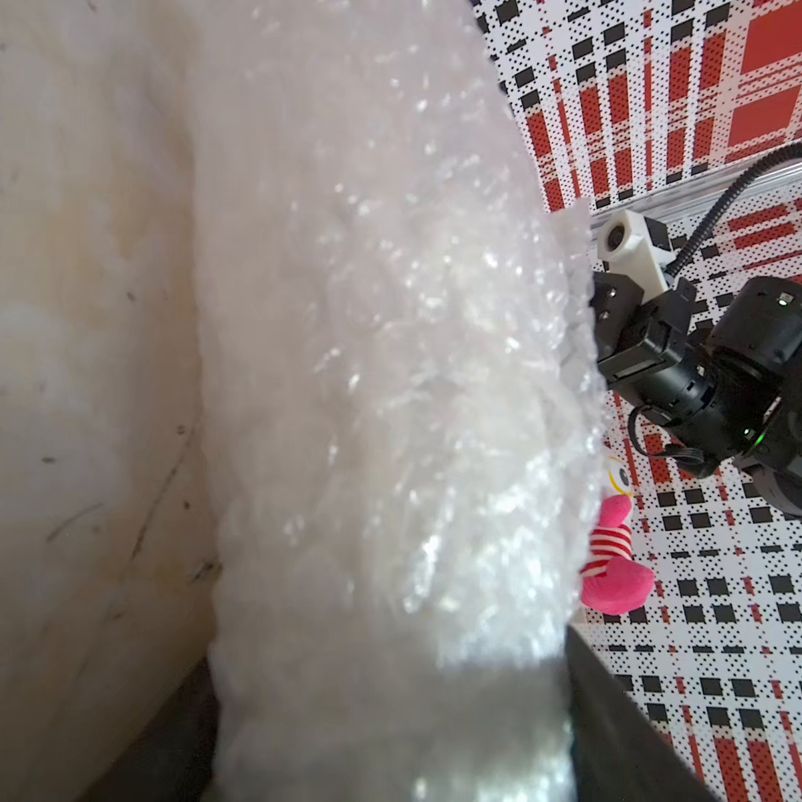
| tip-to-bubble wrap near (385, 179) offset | 0.1 cm left, 8.5 cm up and 0.8 cm forward. |
